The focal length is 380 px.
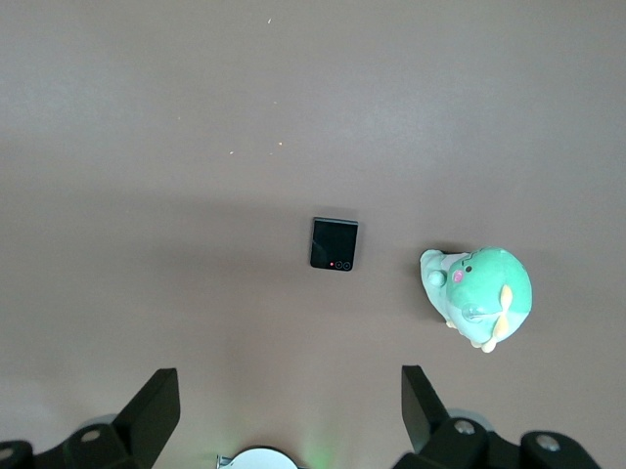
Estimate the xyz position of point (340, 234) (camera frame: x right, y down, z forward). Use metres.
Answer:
(0.041, -0.003, 0.617)

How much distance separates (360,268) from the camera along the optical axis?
636 mm

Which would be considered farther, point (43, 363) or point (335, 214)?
point (43, 363)

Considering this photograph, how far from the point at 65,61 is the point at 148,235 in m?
0.302

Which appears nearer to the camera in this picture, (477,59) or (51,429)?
(477,59)

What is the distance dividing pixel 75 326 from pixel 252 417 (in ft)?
1.201

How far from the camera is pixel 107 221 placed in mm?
642

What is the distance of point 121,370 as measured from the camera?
2.295 ft

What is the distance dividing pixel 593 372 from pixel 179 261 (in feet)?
2.437

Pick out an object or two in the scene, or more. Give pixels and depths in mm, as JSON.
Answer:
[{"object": "green plush dinosaur", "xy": [479, 292], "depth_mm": 457}]

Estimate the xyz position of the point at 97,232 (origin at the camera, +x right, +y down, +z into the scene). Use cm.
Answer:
(-37.5, -0.7, 64.7)

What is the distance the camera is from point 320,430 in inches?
27.71

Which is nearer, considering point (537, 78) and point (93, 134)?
point (537, 78)

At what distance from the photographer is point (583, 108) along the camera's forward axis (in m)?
0.566

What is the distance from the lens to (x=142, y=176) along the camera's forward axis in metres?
0.623

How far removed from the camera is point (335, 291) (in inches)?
25.44

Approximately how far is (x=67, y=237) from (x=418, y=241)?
59.9 cm

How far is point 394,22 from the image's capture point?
55.7 centimetres
